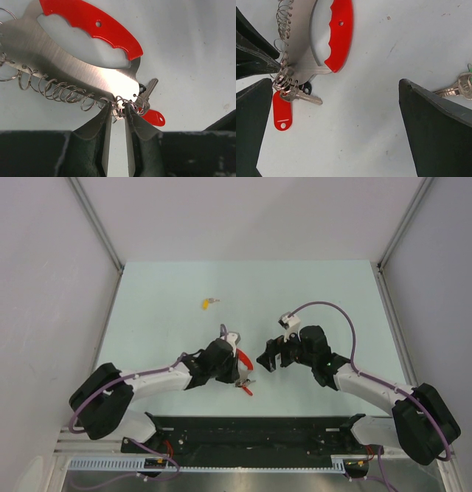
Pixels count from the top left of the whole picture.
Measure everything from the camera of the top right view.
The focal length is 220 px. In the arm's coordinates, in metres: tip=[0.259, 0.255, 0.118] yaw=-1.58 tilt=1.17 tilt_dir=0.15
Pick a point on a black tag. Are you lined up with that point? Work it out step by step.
Black tag: pixel (306, 87)
Where the gripper would land if lowered straight down: (369, 95)
Gap right in the picture ≈ -0.077 m
Gap up in the picture ≈ 0.013 m
Picture right, in the arm's axes = (cos(yaw), sin(yaw)) = (cos(-1.58), sin(-1.58)) = (-0.009, -1.000)
Picture up, in the arm's axes = (-sin(yaw), cos(yaw)) = (1.000, -0.009)
Move = gap right * picture right + gap up * picture up = -0.077 * (-0.009, -1.000) + 0.013 * (1.000, -0.009) = (0.014, 0.077) m
Goal = tip + move = (0.259, 0.255) + (0.014, 0.077) = (0.273, 0.332) m
Length of the move = sqrt(0.014^2 + 0.077^2) = 0.078 m
Lined up (within 0.02 m)? 0.078 >= 0.02, so no
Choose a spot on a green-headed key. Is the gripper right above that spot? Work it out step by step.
Green-headed key: pixel (468, 85)
Where the gripper would land if lowered straight down: (369, 95)
Gap right in the picture ≈ 0.096 m
Gap up in the picture ≈ 0.005 m
Picture right, in the arm's axes = (cos(yaw), sin(yaw)) = (cos(-1.58), sin(-1.58)) = (-0.009, -1.000)
Picture up, in the arm's axes = (-sin(yaw), cos(yaw)) = (1.000, -0.009)
Move = gap right * picture right + gap up * picture up = 0.096 * (-0.009, -1.000) + 0.005 * (1.000, -0.009) = (0.004, -0.096) m
Goal = tip + move = (0.259, 0.255) + (0.004, -0.096) = (0.263, 0.159) m
Length of the move = sqrt(0.004^2 + (-0.096)^2) = 0.096 m
Lined up (within 0.02 m)? 0.096 >= 0.02, so no
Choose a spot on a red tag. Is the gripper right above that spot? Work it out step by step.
Red tag: pixel (282, 112)
Where the gripper would land if lowered straight down: (369, 95)
Gap right in the picture ≈ -0.109 m
Gap up in the picture ≈ -0.016 m
Picture right, in the arm's axes = (cos(yaw), sin(yaw)) = (cos(-1.58), sin(-1.58)) = (-0.009, -1.000)
Picture up, in the arm's axes = (-sin(yaw), cos(yaw)) = (1.000, -0.009)
Move = gap right * picture right + gap up * picture up = -0.109 * (-0.009, -1.000) + (-0.016) * (1.000, -0.009) = (-0.015, 0.109) m
Goal = tip + move = (0.259, 0.255) + (-0.015, 0.109) = (0.244, 0.364) m
Length of the move = sqrt((-0.015)^2 + 0.109^2) = 0.110 m
Lined up (within 0.02 m)? 0.110 >= 0.02, so no
